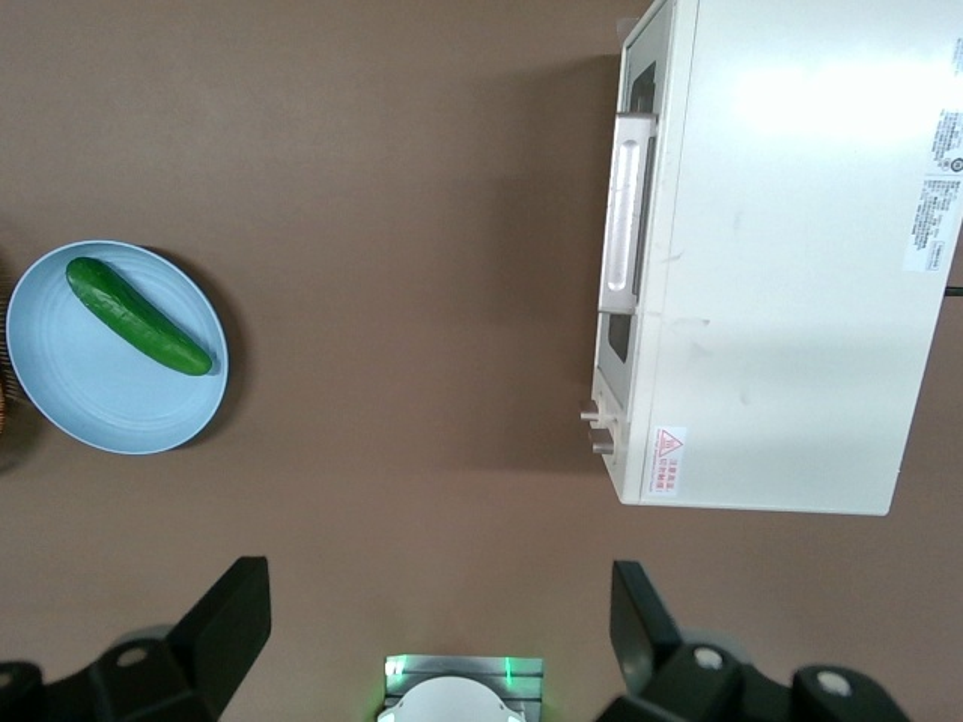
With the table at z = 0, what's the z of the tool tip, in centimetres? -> 46.0
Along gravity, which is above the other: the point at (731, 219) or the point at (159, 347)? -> point at (731, 219)
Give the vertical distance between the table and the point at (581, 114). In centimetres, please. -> 0.0
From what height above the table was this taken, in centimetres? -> 59.6
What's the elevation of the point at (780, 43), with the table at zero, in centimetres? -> 20.8
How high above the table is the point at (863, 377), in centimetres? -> 20.9
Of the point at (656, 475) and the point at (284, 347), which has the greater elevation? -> point at (656, 475)
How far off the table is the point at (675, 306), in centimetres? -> 20.7
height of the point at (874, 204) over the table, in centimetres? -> 20.9
